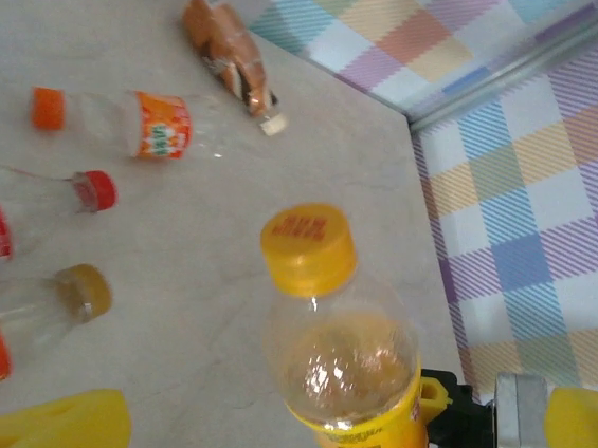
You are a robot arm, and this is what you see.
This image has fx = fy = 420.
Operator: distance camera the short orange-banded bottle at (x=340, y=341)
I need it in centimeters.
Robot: The depth is 15.8 cm.
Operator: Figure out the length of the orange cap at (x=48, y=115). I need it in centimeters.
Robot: Around 3.0 cm, longest side.
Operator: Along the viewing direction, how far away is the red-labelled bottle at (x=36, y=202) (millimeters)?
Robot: The depth is 286 mm.
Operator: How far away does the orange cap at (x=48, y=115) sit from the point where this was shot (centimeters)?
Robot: 31.1 cm or so.
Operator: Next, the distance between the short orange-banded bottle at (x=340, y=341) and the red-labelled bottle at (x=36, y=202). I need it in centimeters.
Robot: I'd say 25.5 cm.
